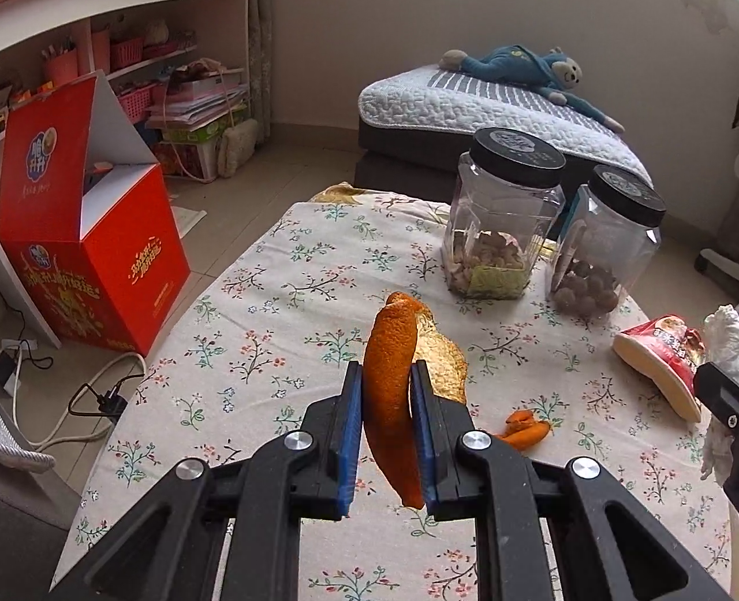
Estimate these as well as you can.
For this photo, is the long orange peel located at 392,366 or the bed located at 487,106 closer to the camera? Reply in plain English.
For the long orange peel located at 392,366 versus the bed located at 487,106, closer to the camera is the long orange peel.
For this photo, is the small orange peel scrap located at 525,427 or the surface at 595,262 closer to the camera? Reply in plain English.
For the small orange peel scrap located at 525,427 versus the surface at 595,262, closer to the camera is the small orange peel scrap located at 525,427.
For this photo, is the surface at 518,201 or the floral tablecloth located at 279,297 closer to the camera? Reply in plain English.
For the surface at 518,201 versus the floral tablecloth located at 279,297, closer to the camera is the surface at 518,201.
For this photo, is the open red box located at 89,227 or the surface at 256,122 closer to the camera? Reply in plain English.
For the open red box located at 89,227 versus the surface at 256,122, closer to the camera is the open red box located at 89,227.
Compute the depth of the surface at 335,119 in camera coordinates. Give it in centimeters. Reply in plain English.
From where the picture was taken, the surface at 335,119 is about 117.6 cm away.
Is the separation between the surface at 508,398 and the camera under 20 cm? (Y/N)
N
